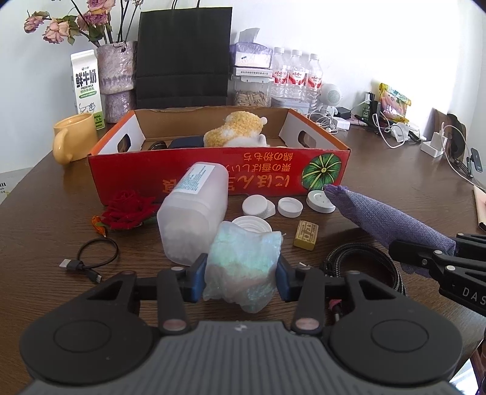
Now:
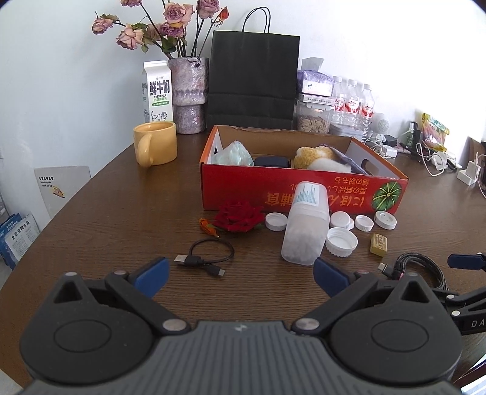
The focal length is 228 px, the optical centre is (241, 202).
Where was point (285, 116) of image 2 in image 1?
[219, 93]
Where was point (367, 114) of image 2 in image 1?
[315, 85]
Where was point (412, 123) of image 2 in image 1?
[368, 94]
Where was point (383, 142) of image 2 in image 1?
[335, 114]
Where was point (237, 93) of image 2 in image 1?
[166, 74]
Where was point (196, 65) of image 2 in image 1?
[122, 50]
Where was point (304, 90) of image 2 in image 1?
[237, 63]
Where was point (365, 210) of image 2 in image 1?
[294, 191]
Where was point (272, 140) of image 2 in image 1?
[195, 119]
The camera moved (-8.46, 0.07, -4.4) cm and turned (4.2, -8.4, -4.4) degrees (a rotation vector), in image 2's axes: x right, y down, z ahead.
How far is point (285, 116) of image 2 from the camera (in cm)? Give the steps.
In image 1: (219, 93)
Lens distortion: too large to triangulate
Estimated depth ≈ 62.3 cm
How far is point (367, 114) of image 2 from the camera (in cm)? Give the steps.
In image 1: (315, 85)
Lens distortion: too large to triangulate
Estimated depth ≈ 66.4 cm
